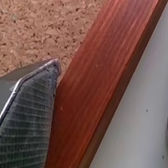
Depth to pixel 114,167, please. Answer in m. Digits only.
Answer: 0.111
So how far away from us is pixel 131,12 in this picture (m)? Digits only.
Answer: 0.115
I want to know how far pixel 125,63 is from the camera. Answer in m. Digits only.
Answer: 0.108
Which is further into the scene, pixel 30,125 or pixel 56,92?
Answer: pixel 56,92
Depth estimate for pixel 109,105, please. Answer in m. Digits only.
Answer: 0.108
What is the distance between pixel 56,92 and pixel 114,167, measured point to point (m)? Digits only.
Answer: 0.031
